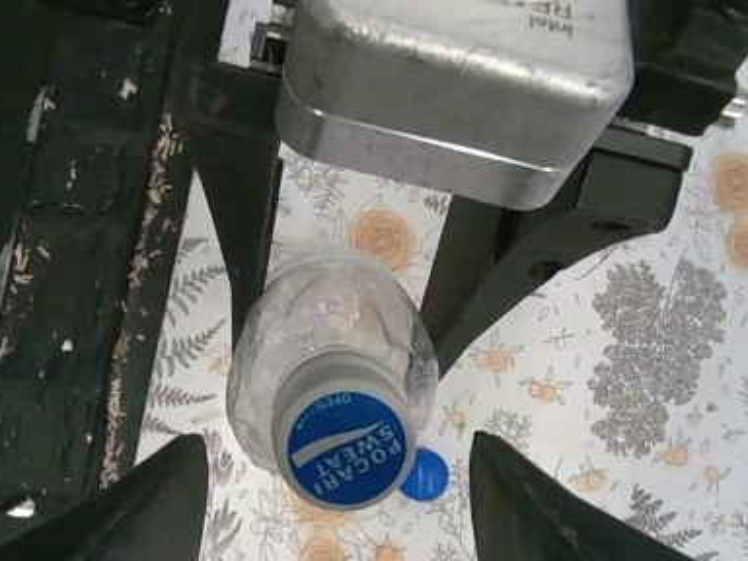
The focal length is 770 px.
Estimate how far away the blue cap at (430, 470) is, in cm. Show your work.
Physical span: about 2.8 cm
Opposite edges: (419, 499), (437, 454)
Span in pixels = sqrt((437 - 419)^2 + (499 - 454)^2) = 48 px
Distance from the camera = focal length * physical span / span in pixels = 770 * 2.8 / 48 = 44.9 cm
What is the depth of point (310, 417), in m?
0.156
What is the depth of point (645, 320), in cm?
47.4
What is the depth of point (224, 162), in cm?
16.8
